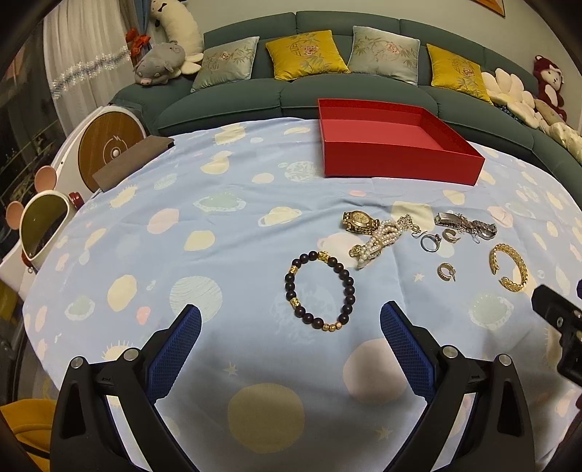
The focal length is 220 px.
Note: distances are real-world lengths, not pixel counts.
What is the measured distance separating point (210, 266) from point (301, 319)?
0.318 ft

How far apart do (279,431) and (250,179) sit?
281 mm

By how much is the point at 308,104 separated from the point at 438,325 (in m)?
0.930

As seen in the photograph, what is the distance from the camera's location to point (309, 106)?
811mm

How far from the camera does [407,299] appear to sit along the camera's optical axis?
0.519 feet

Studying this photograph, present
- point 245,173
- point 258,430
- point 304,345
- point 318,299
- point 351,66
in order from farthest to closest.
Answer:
1. point 351,66
2. point 245,173
3. point 318,299
4. point 304,345
5. point 258,430

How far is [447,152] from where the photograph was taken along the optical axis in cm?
21.7

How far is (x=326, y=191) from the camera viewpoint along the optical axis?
255mm

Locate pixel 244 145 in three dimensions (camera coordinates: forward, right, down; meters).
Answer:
(0.369, -0.085, -0.176)

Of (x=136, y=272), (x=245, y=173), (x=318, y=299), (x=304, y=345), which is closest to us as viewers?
(x=304, y=345)

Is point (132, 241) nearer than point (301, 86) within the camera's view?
Yes

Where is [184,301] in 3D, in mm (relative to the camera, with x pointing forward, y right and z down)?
(174, -93, 49)

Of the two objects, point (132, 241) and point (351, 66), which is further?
point (351, 66)

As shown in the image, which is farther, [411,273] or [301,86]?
[301,86]

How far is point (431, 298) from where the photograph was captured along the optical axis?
0.155 meters

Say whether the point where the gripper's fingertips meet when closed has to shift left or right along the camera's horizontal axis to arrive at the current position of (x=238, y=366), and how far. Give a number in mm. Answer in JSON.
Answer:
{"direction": "left", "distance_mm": 37}

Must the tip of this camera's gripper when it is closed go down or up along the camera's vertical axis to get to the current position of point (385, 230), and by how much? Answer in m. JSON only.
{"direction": "up", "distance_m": 0.047}

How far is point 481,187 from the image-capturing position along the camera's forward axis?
245 mm

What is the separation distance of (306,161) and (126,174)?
0.378 m

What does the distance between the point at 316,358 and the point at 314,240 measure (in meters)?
0.106

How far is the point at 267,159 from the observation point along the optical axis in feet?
1.063

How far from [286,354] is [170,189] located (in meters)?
0.287

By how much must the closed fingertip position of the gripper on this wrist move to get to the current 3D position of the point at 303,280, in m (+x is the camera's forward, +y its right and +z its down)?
(0.050, 0.009, -0.005)

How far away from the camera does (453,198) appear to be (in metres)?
0.233

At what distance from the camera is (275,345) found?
147 mm

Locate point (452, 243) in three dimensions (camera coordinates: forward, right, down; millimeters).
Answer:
(188, 164, -1)

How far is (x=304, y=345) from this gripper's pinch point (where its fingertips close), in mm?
39
